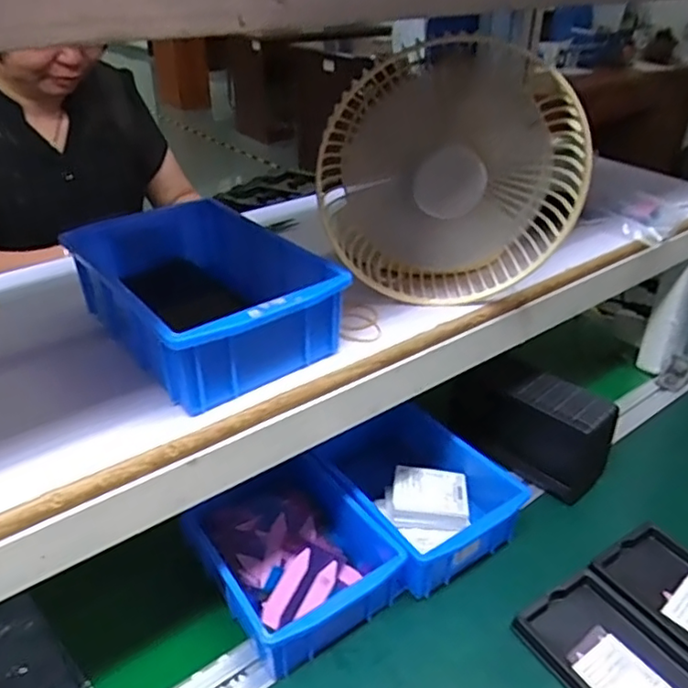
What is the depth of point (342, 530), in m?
0.497
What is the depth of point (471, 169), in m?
0.454
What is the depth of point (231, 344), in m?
0.425
